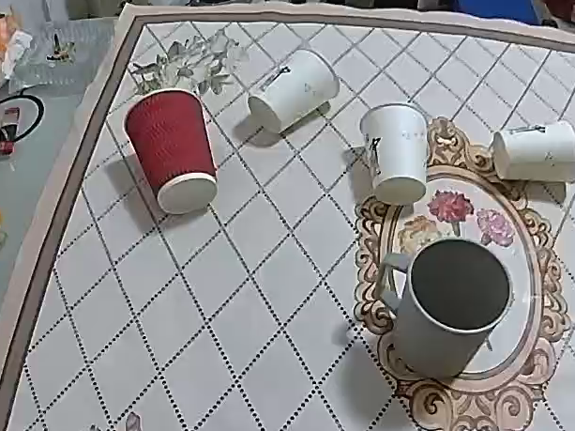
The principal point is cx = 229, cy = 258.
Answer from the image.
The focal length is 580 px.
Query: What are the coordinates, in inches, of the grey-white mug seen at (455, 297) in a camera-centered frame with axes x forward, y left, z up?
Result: [17.3, -6.9, -1.0]
